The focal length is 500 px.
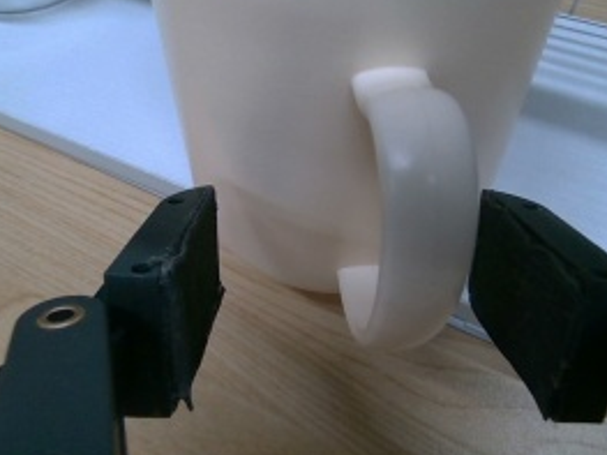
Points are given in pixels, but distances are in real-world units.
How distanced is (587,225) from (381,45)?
0.11m

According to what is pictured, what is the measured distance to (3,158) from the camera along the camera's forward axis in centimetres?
19.1

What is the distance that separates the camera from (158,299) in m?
0.07

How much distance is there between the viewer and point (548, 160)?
163mm

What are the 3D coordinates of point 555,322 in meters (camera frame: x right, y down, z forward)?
(0.038, 0.014, 0.075)

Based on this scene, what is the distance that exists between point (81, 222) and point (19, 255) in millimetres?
22

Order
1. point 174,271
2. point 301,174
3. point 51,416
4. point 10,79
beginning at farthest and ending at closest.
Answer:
point 10,79 > point 301,174 > point 174,271 > point 51,416

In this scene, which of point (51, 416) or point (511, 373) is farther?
point (511, 373)

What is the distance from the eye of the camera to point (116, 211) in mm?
175

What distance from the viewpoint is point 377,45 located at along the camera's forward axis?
0.242 ft

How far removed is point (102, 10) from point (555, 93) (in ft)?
0.63

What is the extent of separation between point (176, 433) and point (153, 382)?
2.57 inches

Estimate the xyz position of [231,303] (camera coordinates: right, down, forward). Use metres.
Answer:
(-0.022, 0.023, 0.154)

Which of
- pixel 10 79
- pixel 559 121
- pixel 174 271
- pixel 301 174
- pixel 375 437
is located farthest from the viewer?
pixel 10 79

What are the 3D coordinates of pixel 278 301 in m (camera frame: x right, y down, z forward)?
(-0.008, 0.022, 0.154)

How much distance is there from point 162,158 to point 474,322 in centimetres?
11.1

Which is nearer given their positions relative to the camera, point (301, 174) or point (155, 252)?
point (155, 252)

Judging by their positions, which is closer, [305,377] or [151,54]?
[305,377]

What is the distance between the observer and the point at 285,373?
14.1 centimetres

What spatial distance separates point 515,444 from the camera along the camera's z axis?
5.10 inches

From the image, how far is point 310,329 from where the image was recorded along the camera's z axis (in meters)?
0.15

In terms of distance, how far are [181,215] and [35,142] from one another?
14.2 centimetres

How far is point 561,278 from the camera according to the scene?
7.3cm
